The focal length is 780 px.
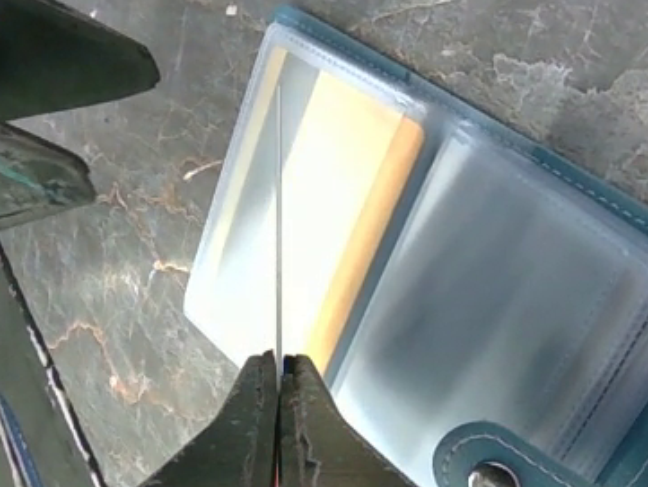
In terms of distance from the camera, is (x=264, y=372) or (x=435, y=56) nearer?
(x=264, y=372)

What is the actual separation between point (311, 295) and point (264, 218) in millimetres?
25

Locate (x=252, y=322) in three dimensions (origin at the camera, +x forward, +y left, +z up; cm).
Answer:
(22.2, 2.1, -2.3)

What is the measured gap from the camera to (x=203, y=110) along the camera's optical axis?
10.75 inches

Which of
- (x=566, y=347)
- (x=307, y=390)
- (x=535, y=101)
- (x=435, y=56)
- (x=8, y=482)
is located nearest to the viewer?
(x=307, y=390)

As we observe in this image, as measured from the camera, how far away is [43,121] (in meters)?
0.385

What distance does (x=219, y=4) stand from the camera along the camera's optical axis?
0.873 ft

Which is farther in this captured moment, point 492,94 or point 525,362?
point 492,94

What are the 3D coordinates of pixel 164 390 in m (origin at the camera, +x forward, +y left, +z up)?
(0.298, 0.062, -0.058)

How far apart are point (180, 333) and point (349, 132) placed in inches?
5.01

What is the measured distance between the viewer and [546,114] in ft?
0.558

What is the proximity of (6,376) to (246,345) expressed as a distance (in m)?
0.264

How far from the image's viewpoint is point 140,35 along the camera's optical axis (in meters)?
0.308

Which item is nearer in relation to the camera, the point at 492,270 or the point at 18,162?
the point at 492,270

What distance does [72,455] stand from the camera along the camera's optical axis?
14.38 inches

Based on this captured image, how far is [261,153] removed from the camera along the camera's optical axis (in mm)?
216

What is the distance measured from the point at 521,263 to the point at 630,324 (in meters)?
0.025

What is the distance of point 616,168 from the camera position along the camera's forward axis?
0.158 meters

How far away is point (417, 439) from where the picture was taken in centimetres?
17.9

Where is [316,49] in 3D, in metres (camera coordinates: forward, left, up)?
(0.202, 0.002, 0.049)

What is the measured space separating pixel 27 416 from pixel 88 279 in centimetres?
11.3

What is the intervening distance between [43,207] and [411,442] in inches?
4.31

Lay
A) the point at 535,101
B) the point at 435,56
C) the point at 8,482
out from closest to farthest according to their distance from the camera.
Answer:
the point at 535,101 → the point at 435,56 → the point at 8,482
